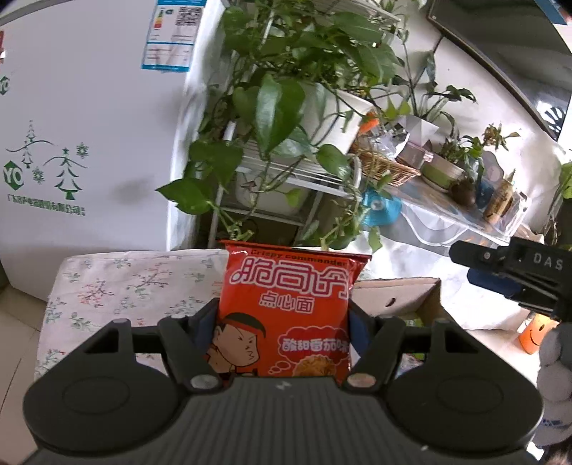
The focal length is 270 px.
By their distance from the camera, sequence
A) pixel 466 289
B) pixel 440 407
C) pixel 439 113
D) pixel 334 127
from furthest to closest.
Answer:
pixel 466 289 → pixel 439 113 → pixel 334 127 → pixel 440 407

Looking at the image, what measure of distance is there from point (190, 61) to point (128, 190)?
0.651 ft

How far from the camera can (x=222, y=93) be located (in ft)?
1.38

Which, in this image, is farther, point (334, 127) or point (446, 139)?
point (446, 139)

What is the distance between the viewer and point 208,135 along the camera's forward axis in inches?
16.35

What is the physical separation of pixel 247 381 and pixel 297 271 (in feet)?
0.26

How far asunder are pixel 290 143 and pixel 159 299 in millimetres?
266

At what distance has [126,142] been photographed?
0.962 feet

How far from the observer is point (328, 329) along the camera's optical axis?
12.0 centimetres

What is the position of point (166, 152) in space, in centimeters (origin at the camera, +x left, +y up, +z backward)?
(15.3, 11.5, -31.1)

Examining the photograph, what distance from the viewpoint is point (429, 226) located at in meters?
0.57

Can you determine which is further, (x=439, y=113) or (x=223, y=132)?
(x=439, y=113)

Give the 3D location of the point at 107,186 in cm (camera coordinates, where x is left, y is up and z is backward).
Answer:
(25.9, 7.9, -32.5)

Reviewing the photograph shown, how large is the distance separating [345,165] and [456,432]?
36.0 centimetres

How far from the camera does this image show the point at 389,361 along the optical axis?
67 mm

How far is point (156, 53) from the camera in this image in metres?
0.23

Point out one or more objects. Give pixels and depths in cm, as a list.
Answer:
- red snack packet (286, 307): 12.5 cm
- flowered tablecloth (136, 283): 33.9 cm
- white freezer (71, 125): 26.0 cm
- open cardboard box (396, 297): 37.1 cm

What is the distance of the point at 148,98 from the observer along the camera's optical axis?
0.870ft
